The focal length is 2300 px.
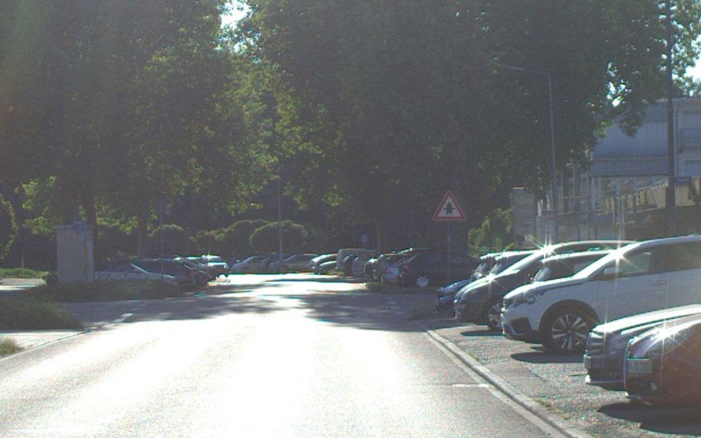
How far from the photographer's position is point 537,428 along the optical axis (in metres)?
22.0

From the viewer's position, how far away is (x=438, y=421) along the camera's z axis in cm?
2260

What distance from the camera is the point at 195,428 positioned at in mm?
21168

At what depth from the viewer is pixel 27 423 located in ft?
74.9

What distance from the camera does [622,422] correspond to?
71.3 ft

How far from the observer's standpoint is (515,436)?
20.7m

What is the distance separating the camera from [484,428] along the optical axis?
71.1 feet
